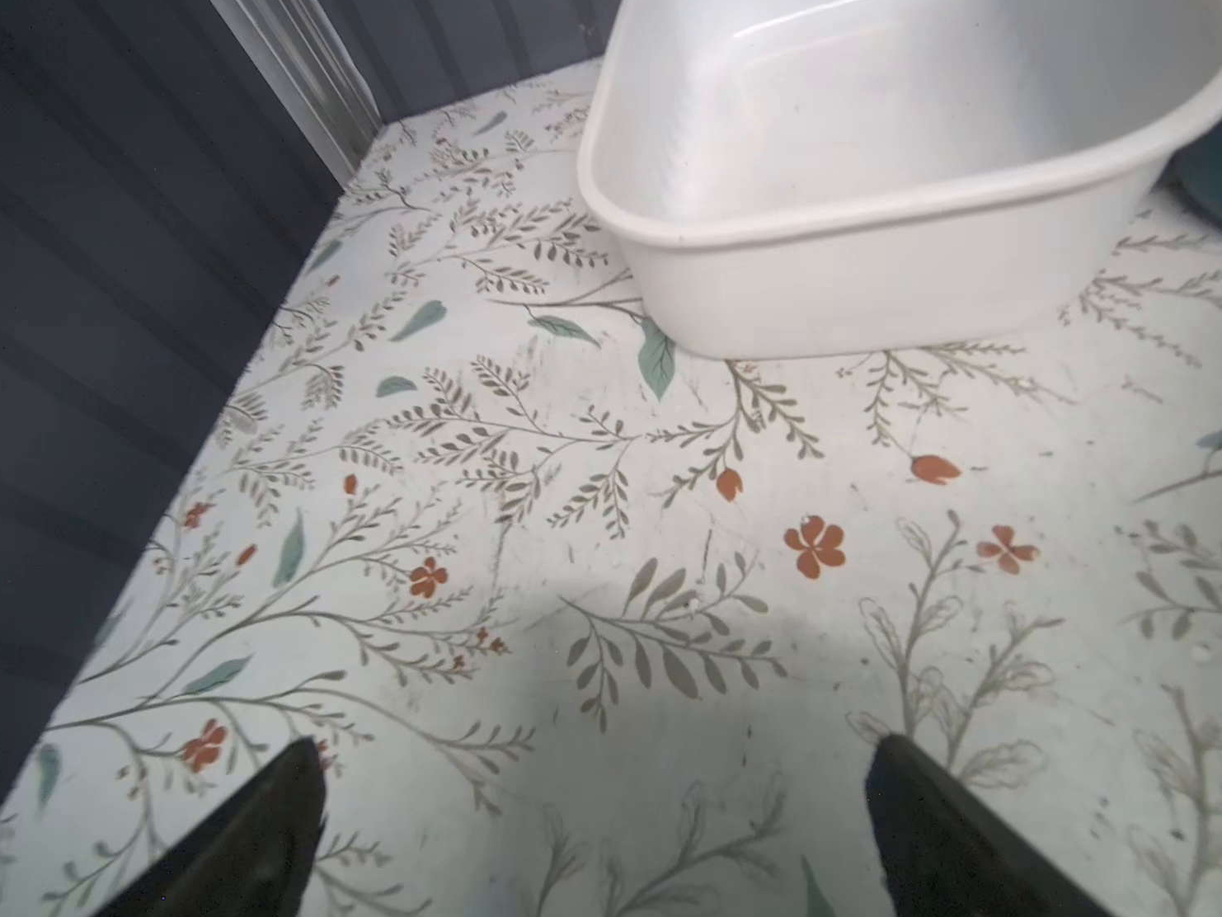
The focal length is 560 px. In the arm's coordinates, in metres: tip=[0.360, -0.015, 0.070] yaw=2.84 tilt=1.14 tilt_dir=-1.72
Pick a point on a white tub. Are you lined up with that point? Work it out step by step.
White tub: at (878, 148)
Where the gripper would land if lowered vertically: (663, 813)
Gap right in the image ≈ 0.112 m
Gap up in the image ≈ 0.216 m
Image right, in the arm's axes = (cos(yaw), sin(yaw)) = (cos(2.84), sin(2.84)) = (-0.955, 0.297)
Image up, in the arm's axes = (-sin(yaw), cos(yaw)) = (-0.297, -0.955)
Move = gap right × image right + gap up × image up = 0.112 × (-0.955, 0.297) + 0.216 × (-0.297, -0.955) = (-0.171, -0.173) m
Target = tip + move = (0.360, -0.015) + (-0.171, -0.173) = (0.189, -0.188) m
Distance to move = √((-0.171)² + (-0.173)²) = 0.243 m
Lined up (within 0.02 m)? 0.243 ≥ 0.02, so no
